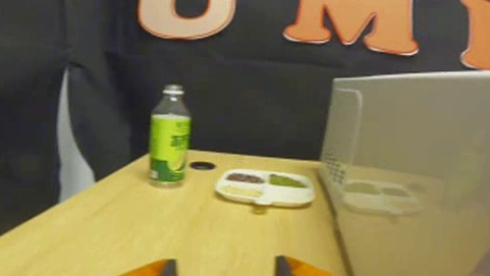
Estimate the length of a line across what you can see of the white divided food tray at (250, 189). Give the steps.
True size ≈ 18.6 cm
Edges: (217, 182), (315, 194)
Apparent size = √((315 - 217)² + (194 - 182)²) = 99 px
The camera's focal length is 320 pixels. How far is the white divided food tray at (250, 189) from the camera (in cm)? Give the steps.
Distance = focal length × true size / apparent size = 320 × 18.6 / 99 = 60.1 cm
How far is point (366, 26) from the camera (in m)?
0.792
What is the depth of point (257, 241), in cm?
40.5
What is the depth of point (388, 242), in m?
0.237
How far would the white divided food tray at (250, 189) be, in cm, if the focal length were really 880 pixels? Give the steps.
Distance = focal length × true size / apparent size = 880 × 18.6 / 99 = 165.3 cm
